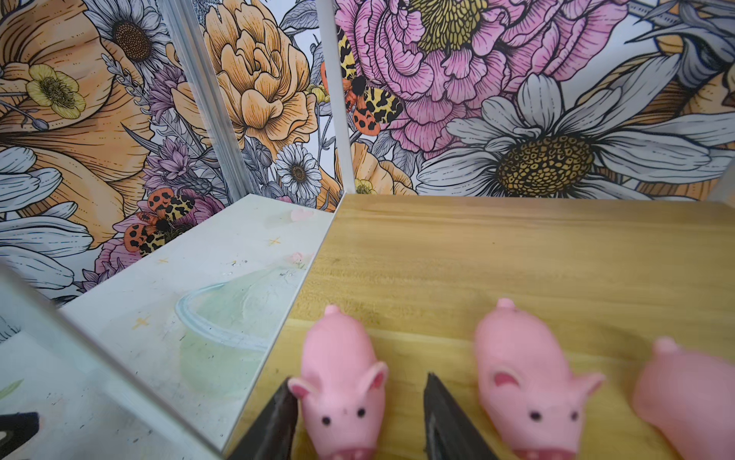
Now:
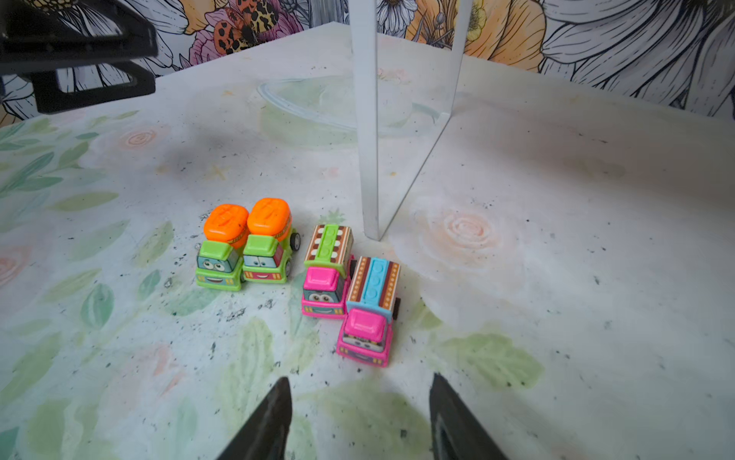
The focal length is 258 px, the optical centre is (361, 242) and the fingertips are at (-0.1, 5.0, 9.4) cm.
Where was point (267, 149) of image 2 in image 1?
[188, 411]
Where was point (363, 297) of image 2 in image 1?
out of view
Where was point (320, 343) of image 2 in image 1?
out of view
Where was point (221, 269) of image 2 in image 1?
out of view
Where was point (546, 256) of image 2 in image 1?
out of view
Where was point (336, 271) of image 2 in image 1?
out of view
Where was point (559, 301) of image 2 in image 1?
out of view
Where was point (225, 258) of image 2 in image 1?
out of view
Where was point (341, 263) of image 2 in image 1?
out of view
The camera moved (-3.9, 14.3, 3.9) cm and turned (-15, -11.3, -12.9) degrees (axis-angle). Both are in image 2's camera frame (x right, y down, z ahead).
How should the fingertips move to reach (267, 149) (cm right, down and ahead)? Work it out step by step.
Same point in image 1: (188, 411)
Lens distortion: small, but non-square pixels can throw off triangulation
Depth by eye ≈ 28.4 cm
Right of the camera ≈ -10.4 cm
Down from the camera ≈ -9.6 cm
Offset = (right, down, depth) − fingertips = (-10.4, -9.6, 28.4) − (-0.1, 5.0, 9.4) = (-10.3, -14.6, 19.0) cm
Between the fingers? no
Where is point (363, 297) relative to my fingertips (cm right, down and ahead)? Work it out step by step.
Same point in image 1: out of view, so can't triangulate
Depth by eye ≈ 13.6 cm
Right of the camera ≈ 0.2 cm
Down from the camera ≈ 2.7 cm
Offset = (right, down, depth) − fingertips = (0.2, 2.7, 13.6) − (-0.1, 5.0, 9.4) = (0.3, -2.3, 4.2) cm
Between the fingers? no
